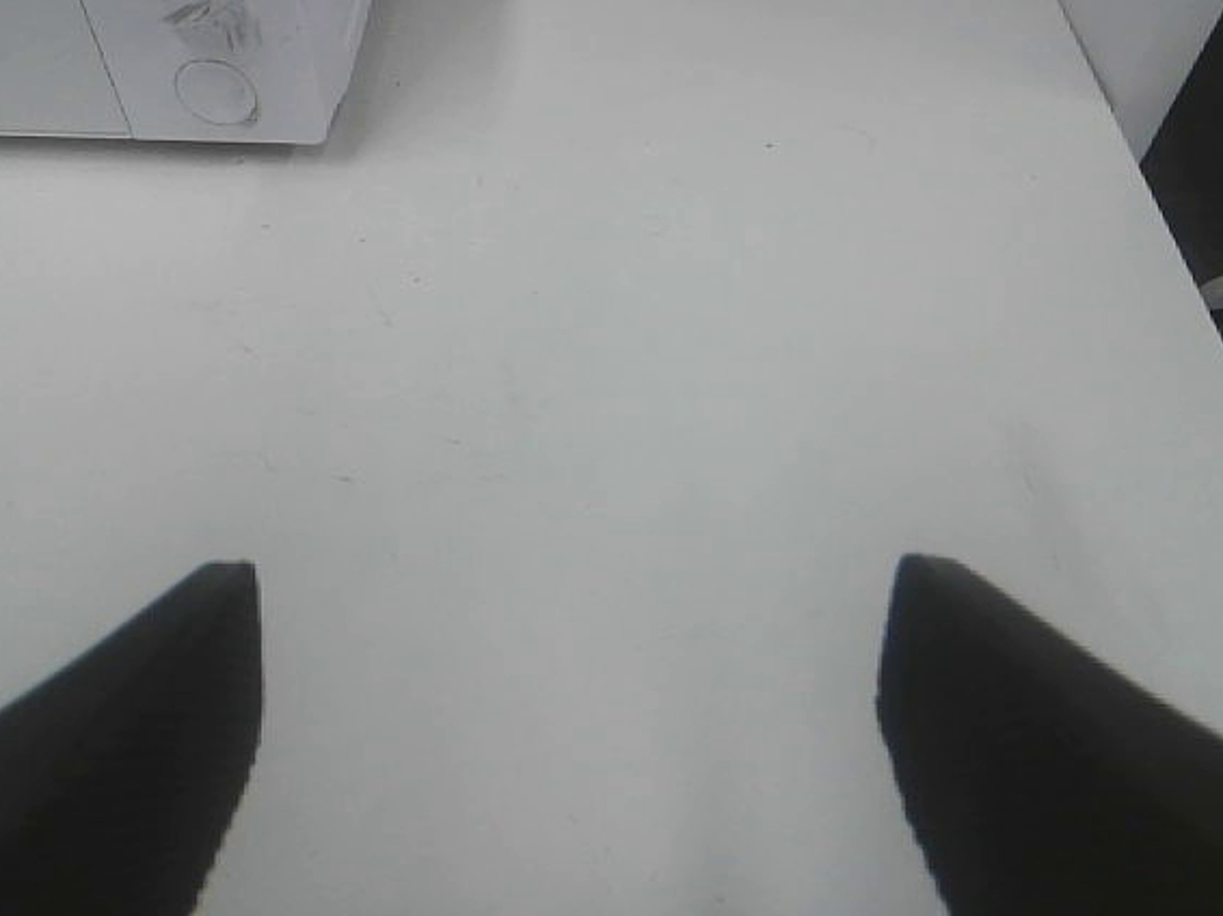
I'm wondering whether the round button at (214,89) is less wide than 1.5 centimeters. True or false?
false
How far is the microwave at (171,9) located from the round button at (214,89)?
I get 5.4 centimeters.
How far back from the lens is the microwave?
The depth is 44.8 centimeters.
